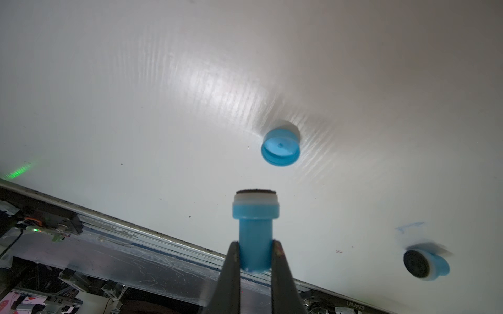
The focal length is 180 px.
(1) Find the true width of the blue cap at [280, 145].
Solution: 2.5 centimeters
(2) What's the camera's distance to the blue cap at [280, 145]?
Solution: 11.4 centimeters
